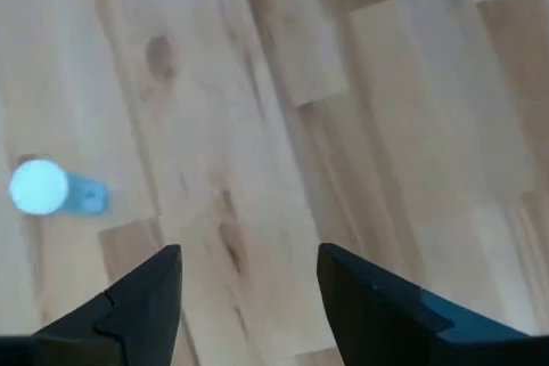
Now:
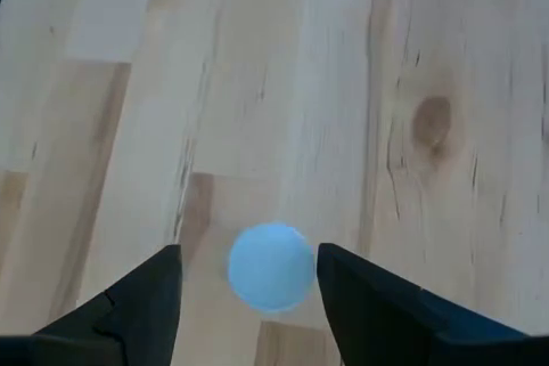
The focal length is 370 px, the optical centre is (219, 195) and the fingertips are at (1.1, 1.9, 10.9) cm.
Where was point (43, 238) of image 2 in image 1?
out of view
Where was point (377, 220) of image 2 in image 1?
[147, 140]
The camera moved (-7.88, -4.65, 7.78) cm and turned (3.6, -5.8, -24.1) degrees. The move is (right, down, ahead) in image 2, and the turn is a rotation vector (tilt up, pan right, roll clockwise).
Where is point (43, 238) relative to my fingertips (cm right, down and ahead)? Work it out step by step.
In image 1: out of view, so can't triangulate
Depth ≈ 18.7 cm
Right of the camera = (x − centre x) × depth ÷ focal length = (43 − 219) × 18.7 ÷ 370 = -8.9 cm
Down from the camera = (y − centre y) × depth ÷ focal length = (238 − 195) × 18.7 ÷ 370 = 2.2 cm
Offset = (right, down, depth) − fingertips = (-8.9, 2.2, 18.7) − (1.1, 1.9, 10.9) = (-10.0, 0.3, 7.8) cm
Between the fingers? no
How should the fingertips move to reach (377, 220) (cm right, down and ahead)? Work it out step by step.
In image 1: (147, 140)
Lens distortion: small
Without the rotation = (147, 140) rotated by (-3.6, 5.8, 24.1) degrees = (208, 147)
Parallax in x = 208 − 377 = -169 px
Pixels from centre = 208 − 219 = -11 px
Depth = (focal length × move right − pixels from centre × move ahead) ÷ parallax = (370 × (-7.88) − (-11) × 7.78) ÷ (-169) = (-2915.6 − (-85.58)) ÷ (-169) = -2830.02 ÷ (-169) = 16.7 cm
Right of the camera = (x − centre x) × depth ÷ focal length = (377 − 219) × 16.7 ÷ 370 = 7.1 cm
Down from the camera = (y − centre y) × depth ÷ focal length = (220 − 195) × 16.7 ÷ 370 = 1.1 cm
Offset = (right, down, depth) − fingertips = (7.1, 1.1, 16.7) − (1.1, 1.9, 10.9) = (6.0, -0.8, 5.8) cm
Between the fingers? no
